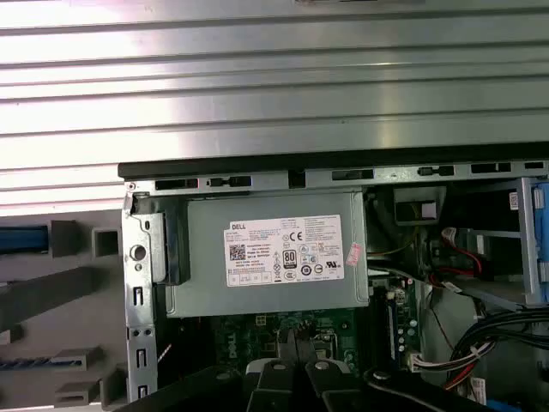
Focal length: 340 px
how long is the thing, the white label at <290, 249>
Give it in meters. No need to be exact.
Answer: Around 0.08 m, longest side.
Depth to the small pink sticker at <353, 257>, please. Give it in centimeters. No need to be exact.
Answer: 22 cm.
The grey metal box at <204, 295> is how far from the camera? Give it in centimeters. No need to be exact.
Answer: It's 22 cm away.
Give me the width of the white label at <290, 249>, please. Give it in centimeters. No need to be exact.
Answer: Somewhere near 4 cm.
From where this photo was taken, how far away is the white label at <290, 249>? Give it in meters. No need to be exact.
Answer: 0.22 m or so.
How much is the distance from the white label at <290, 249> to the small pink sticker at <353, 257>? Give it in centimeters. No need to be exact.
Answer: Roughly 4 cm in a straight line.
